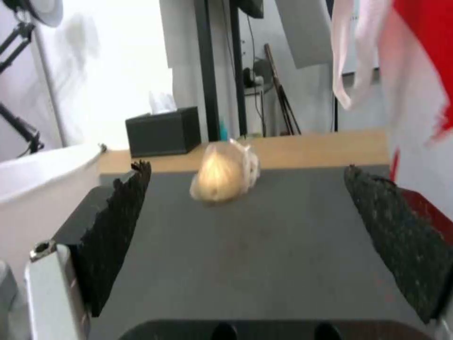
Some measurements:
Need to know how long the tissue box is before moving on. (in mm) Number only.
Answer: 224
